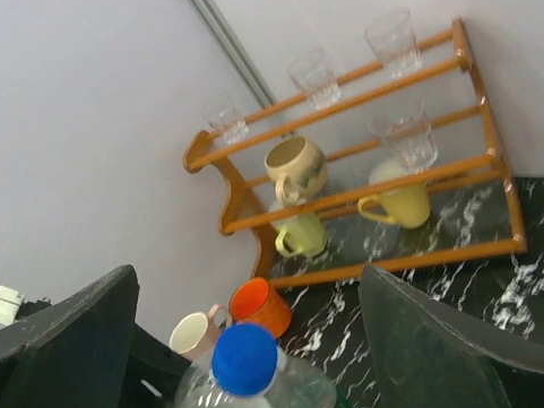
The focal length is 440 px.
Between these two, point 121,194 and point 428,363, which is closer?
point 428,363

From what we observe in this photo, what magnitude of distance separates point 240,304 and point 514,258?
0.447 metres

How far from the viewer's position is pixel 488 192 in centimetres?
78.1

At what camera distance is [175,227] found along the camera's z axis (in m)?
0.897

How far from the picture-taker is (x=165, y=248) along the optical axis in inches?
34.88

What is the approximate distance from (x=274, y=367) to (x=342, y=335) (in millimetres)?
559

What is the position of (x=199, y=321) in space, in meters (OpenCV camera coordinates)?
(-0.129, 0.209, 0.776)

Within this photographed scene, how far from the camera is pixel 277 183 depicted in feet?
2.388

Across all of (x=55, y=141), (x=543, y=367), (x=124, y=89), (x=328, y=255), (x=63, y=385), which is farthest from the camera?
(x=328, y=255)

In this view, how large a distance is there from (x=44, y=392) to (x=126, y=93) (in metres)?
0.803

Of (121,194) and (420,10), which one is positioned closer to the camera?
(420,10)

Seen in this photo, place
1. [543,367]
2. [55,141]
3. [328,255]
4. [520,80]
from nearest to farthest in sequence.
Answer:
[543,367] → [520,80] → [55,141] → [328,255]

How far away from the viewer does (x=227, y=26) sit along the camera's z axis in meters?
0.906

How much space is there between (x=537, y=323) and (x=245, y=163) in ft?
1.947

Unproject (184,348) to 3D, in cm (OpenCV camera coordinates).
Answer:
(-15.3, 25.4, 76.2)

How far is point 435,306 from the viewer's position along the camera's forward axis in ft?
0.341

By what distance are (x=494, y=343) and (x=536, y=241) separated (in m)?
0.683

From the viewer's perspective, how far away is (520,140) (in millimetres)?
726

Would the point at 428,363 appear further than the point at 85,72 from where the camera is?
No

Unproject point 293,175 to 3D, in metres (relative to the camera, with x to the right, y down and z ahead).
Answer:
(0.034, -0.046, 0.729)

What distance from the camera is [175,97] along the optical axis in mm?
876

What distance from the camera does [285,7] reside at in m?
0.791

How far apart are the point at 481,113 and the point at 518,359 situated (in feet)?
2.171
